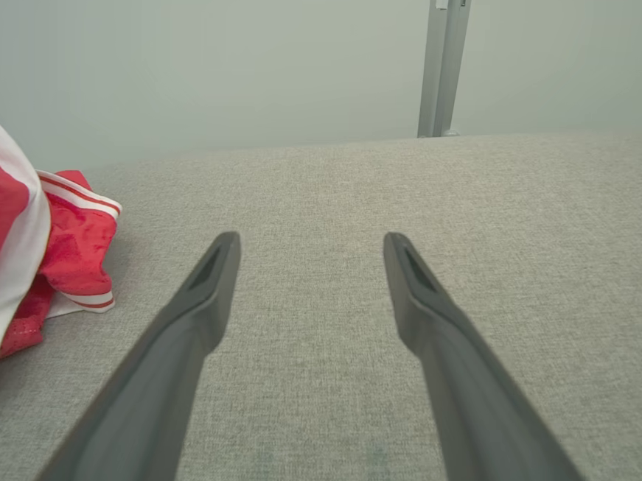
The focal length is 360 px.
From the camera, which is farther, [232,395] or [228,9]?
[228,9]

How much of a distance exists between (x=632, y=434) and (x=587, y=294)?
0.08 metres

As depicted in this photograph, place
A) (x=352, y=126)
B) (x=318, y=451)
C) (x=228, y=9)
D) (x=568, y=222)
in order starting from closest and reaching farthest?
(x=318, y=451) → (x=568, y=222) → (x=228, y=9) → (x=352, y=126)

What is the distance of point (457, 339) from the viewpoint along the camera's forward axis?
0.239 feet

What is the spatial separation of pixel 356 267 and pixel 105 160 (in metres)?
0.73

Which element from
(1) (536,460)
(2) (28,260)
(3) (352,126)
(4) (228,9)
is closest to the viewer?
(1) (536,460)

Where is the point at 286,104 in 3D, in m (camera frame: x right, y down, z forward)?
(-0.066, -0.264, 0.679)

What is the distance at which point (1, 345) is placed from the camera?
0.609ft

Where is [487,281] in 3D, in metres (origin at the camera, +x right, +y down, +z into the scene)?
(0.103, 0.025, 0.228)

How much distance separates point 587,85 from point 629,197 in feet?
1.76

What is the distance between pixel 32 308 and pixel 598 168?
1.509 feet

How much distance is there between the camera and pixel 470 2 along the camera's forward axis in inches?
23.26

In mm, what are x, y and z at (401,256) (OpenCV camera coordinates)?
(21, 4, 94)

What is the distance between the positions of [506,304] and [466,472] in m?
0.17

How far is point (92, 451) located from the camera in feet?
0.17

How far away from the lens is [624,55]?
0.64 m

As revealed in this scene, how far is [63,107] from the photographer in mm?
672

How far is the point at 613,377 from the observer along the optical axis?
18.0 cm

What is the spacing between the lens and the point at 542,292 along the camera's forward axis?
219 mm

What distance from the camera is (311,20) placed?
1.940 feet

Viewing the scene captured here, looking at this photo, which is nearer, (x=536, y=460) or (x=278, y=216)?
(x=536, y=460)

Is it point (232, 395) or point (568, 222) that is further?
point (568, 222)

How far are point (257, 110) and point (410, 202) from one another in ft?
1.61
